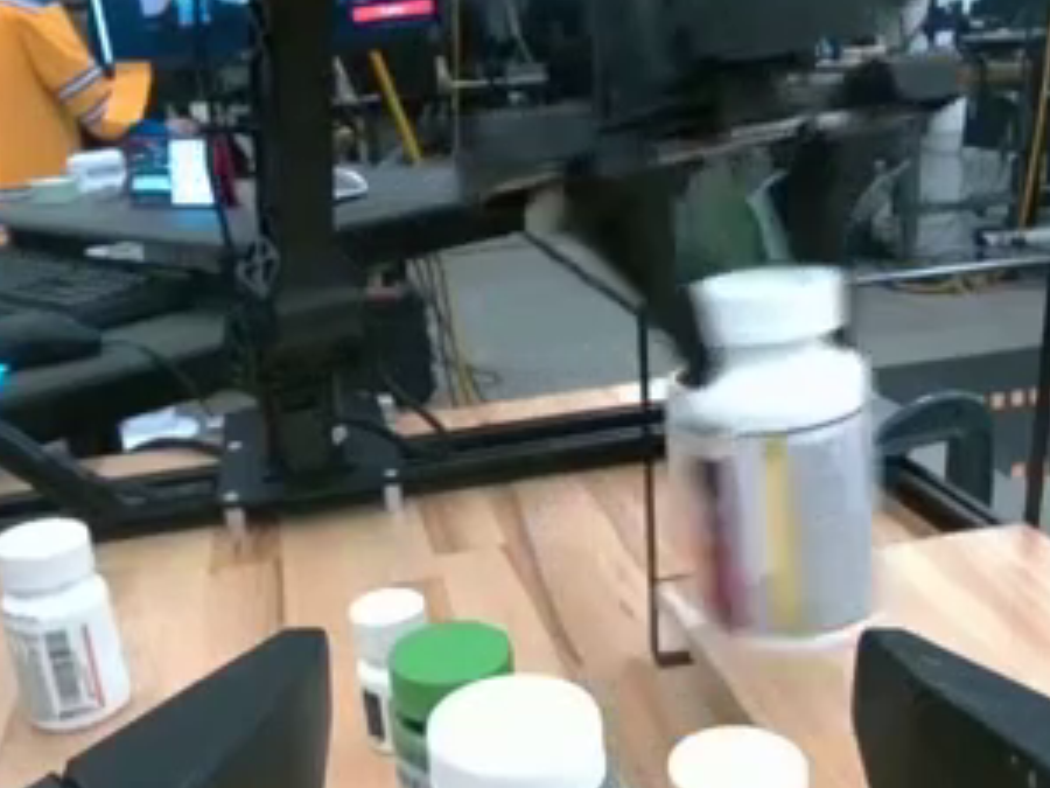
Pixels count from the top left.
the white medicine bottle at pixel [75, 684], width Approximately 4.7 centimetres
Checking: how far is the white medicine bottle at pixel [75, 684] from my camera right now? Approximately 53.6 centimetres
